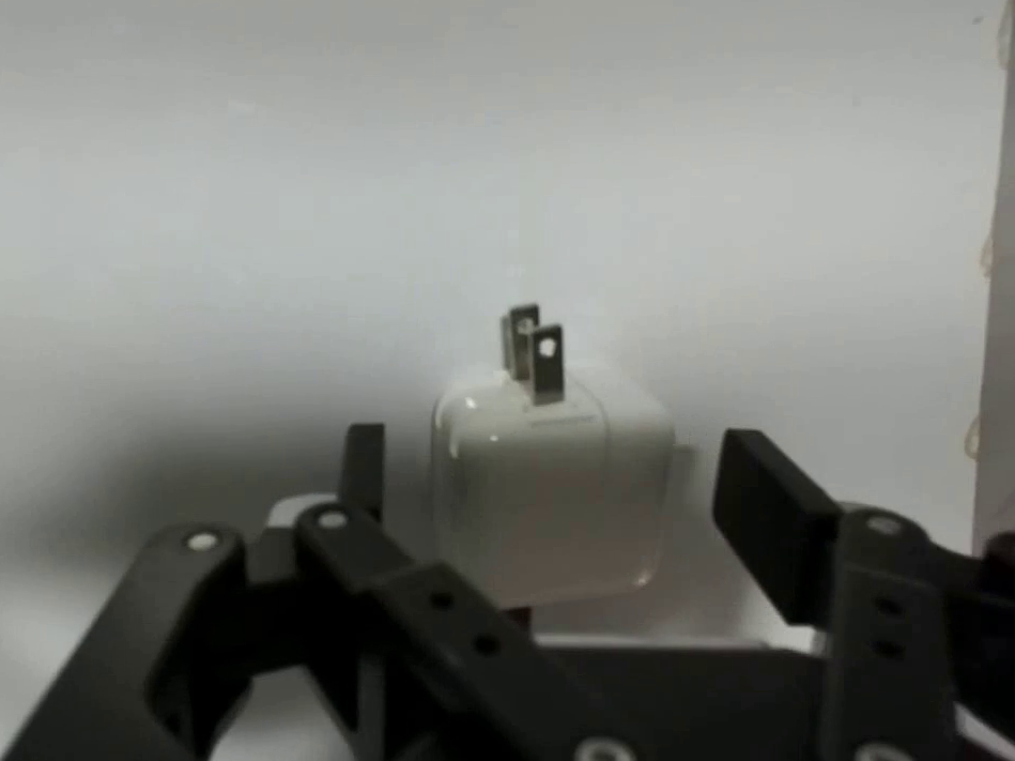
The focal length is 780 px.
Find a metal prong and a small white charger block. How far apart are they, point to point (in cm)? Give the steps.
Metal prong: pixel (547, 339), depth ≈ 15.7 cm
Small white charger block: pixel (551, 438), depth ≈ 15.0 cm
Offset across the image ≈ 1.9 cm
Depth offset = 15.7 − 15.0 = 0.7 cm
Total distance = √(offset across the image² + depth offset²) = √(1.9² + 0.7²) = 2.0 cm
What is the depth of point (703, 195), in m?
0.176
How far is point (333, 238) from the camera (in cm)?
16.1
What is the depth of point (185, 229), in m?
0.153
